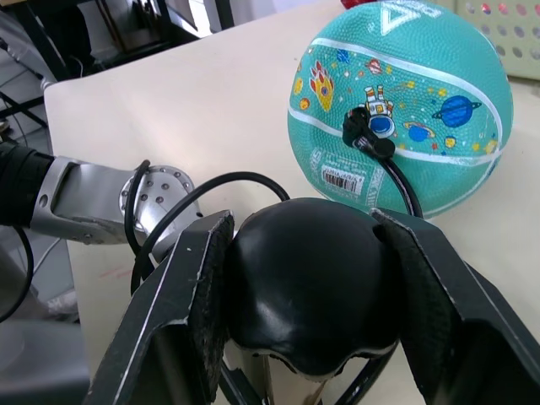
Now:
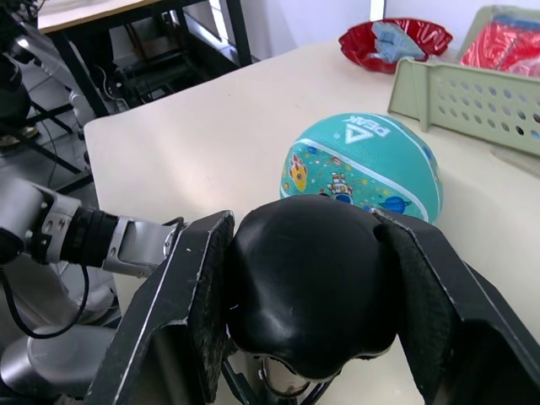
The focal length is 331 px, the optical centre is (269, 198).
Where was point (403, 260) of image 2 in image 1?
on the gripper
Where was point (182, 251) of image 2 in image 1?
on the gripper
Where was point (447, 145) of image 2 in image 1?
hidden
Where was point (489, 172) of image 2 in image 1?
[533, 115]
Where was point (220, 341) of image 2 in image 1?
on the gripper
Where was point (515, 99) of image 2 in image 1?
out of view
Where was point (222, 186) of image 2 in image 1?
[207, 143]
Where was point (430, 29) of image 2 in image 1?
out of view
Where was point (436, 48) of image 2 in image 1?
out of view
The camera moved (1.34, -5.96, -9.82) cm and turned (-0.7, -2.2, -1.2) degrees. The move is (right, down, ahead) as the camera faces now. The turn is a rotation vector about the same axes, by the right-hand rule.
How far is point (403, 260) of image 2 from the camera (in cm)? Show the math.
Same point in image 1: it moves with the camera, so can't triangulate
Depth by eye ≈ 7.6 cm
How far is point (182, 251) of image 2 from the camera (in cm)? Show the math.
Same point in image 1: it moves with the camera, so can't triangulate
Depth by eye ≈ 7.0 cm
